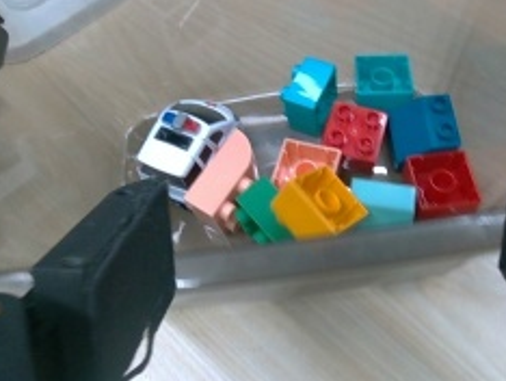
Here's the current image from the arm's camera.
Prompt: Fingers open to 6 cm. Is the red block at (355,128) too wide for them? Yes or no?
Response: No

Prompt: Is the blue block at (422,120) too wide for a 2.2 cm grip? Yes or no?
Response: Yes

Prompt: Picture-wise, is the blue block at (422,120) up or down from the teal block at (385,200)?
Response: up

